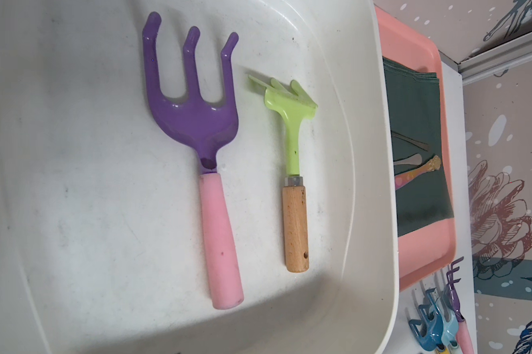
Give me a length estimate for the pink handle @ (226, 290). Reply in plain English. Around 10.1 cm long.
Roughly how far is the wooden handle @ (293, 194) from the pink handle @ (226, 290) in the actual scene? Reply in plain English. Close to 10.2 cm.
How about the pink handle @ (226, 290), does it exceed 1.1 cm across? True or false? True
